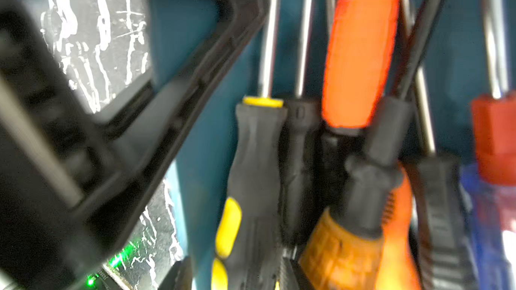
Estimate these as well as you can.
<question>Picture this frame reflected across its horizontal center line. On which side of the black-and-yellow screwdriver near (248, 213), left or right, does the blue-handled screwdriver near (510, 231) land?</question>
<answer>right</answer>
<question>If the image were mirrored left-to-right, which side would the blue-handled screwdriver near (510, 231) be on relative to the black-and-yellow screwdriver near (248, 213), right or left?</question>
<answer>left</answer>
